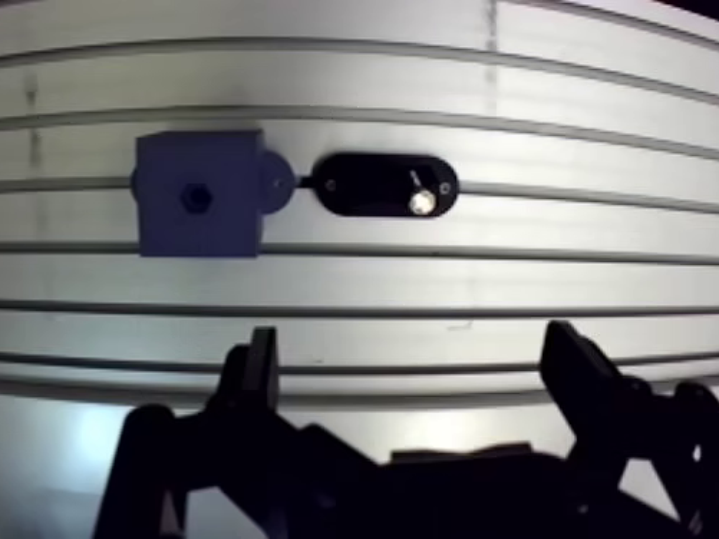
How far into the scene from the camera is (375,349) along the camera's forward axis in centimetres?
43.7

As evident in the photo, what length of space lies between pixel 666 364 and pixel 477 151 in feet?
0.97

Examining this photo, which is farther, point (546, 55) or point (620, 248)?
point (620, 248)

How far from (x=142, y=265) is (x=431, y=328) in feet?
0.76

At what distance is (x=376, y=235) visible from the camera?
16.18 inches

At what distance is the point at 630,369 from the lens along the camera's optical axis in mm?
478

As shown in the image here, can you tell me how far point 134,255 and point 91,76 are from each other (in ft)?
0.46

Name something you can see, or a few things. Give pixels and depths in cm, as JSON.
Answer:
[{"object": "black oval holder", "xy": [385, 184], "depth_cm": 38.9}, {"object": "blue block", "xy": [198, 194], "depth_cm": 32.5}, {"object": "slotted table", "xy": [457, 287], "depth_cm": 43.0}, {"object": "bolt", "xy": [424, 199], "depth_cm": 35.3}]

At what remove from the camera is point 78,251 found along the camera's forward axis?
1.277 ft

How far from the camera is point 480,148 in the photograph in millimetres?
400

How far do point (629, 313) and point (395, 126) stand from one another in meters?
0.27

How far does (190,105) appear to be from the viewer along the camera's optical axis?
367 millimetres

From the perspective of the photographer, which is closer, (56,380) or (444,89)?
(444,89)

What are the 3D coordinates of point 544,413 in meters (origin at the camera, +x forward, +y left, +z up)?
(0.466, -0.168, -0.129)

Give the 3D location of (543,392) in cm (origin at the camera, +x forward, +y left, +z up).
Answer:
(47.0, -16.7, -11.0)

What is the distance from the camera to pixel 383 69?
37.6 cm

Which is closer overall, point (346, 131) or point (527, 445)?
point (346, 131)

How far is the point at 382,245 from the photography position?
418 mm
